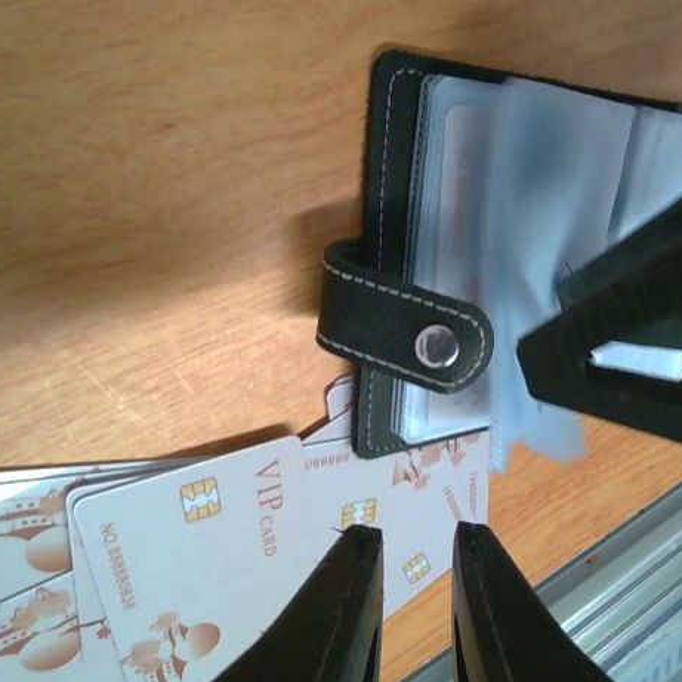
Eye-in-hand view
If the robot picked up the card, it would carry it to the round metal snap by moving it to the right in the frame.
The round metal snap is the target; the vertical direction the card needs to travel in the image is up.
